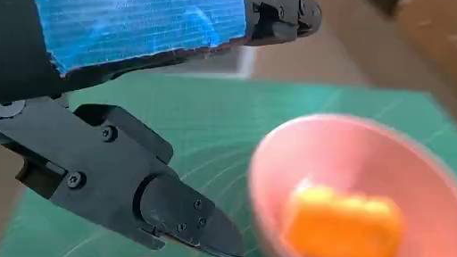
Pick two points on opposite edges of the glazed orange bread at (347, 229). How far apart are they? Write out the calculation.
Real size ≈ 10.1 cm
Edges: (286, 218), (400, 239)
Apparent size = √((400 − 286)² + (239 − 218)²) = 116 px
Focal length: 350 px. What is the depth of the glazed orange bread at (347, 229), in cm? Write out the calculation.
Depth = focal length × real size / apparent size = 350 × 10.1 / 116 = 30.5 cm
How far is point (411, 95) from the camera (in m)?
0.598
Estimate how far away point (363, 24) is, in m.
2.445
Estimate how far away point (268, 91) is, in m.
0.543
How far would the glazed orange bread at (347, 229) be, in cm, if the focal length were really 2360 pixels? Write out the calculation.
Depth = focal length × real size / apparent size = 2360 × 10.1 / 116 = 205.5 cm
